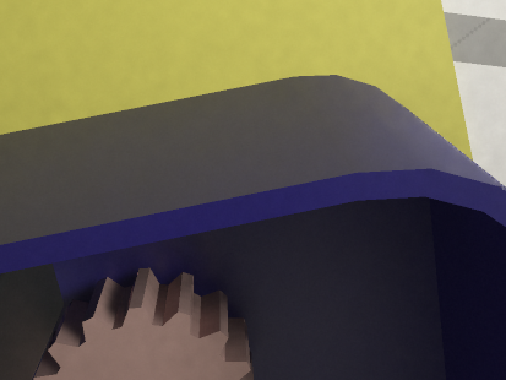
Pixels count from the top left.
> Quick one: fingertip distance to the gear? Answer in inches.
Around 1.5 inches, I'd say.
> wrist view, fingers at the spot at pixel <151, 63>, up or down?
Up, as the camera sees it.
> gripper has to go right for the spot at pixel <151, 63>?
No.
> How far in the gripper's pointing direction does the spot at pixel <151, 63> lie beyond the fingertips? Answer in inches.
0.8 inches in the pointing direction.
